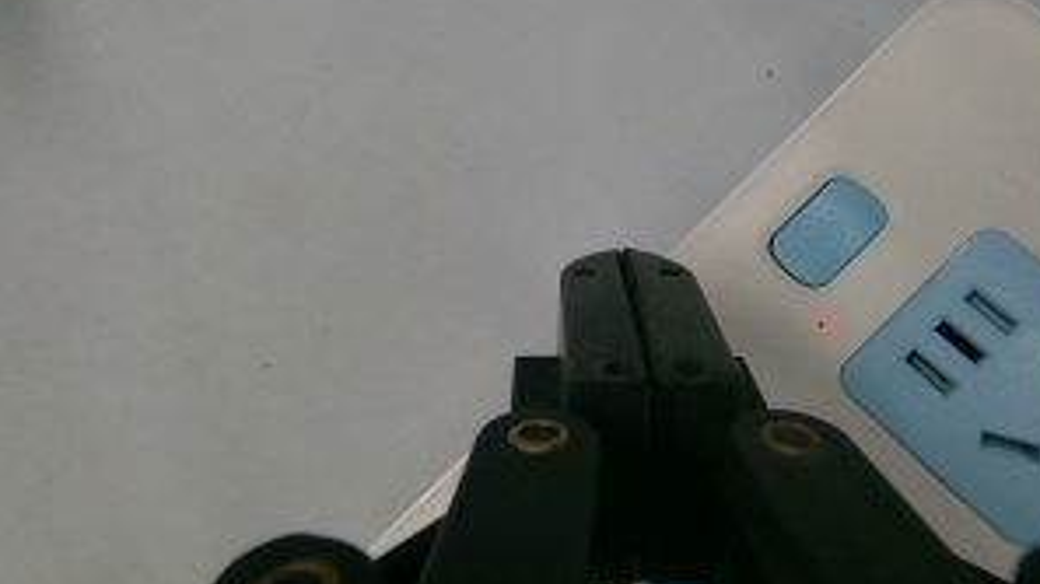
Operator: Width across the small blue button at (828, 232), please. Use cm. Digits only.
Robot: 1.1
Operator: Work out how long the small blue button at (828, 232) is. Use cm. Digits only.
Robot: 1.8
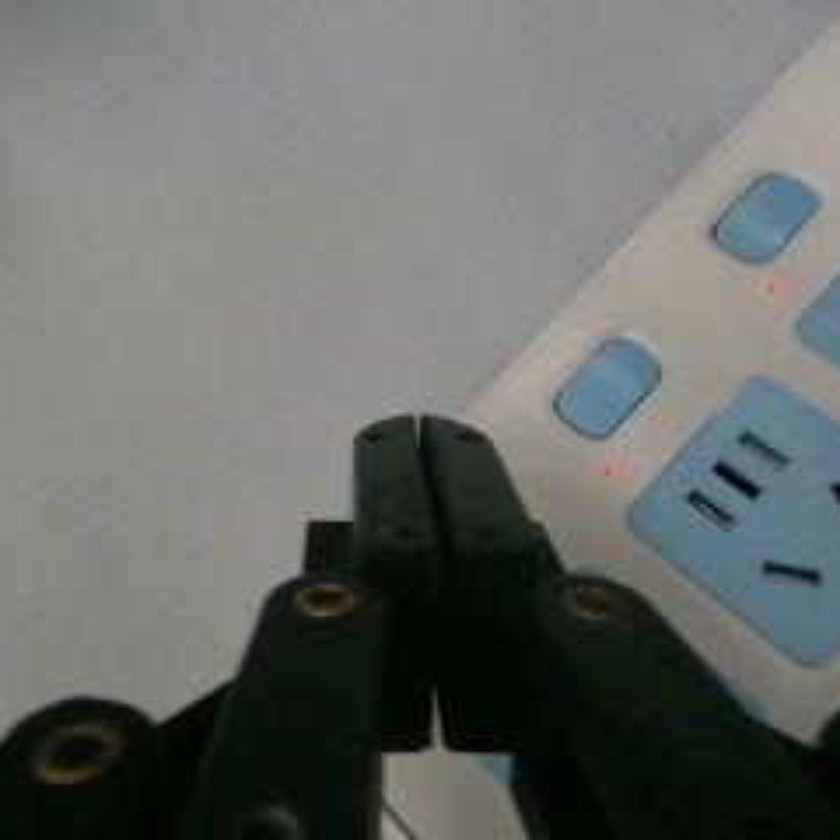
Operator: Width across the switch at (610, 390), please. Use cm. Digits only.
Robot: 1.2
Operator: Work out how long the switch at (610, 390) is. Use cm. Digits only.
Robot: 1.8
